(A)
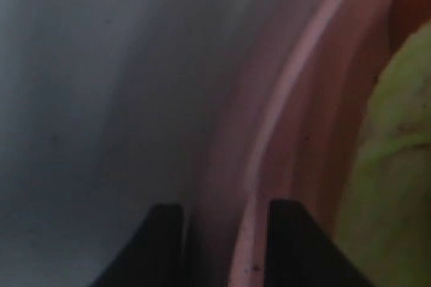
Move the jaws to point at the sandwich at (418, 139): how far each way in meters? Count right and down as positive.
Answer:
[+0.044, -0.013]
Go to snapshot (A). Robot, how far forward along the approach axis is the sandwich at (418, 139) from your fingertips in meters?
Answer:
0.021
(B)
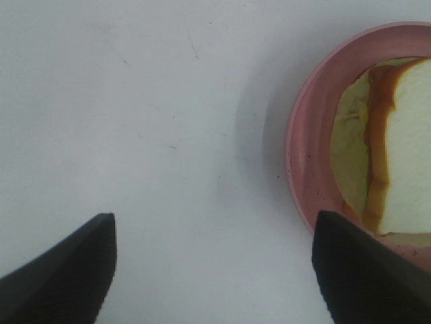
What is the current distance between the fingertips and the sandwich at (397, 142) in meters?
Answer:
0.184
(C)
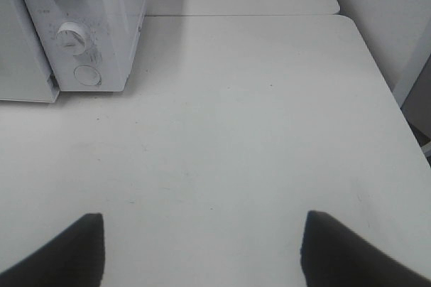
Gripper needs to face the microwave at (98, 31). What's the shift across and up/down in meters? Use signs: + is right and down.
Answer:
[-0.125, -0.046]
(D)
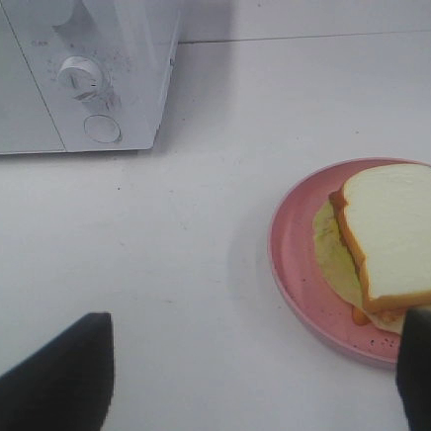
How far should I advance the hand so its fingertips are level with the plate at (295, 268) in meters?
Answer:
0.283
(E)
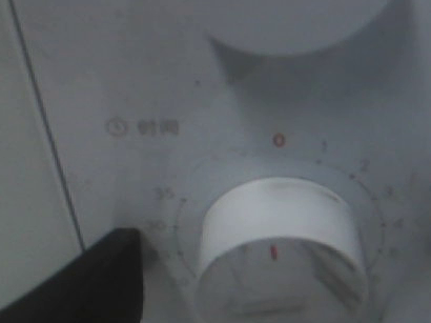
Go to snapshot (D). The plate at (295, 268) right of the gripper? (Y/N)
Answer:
Y
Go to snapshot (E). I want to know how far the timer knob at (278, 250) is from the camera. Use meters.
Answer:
0.104
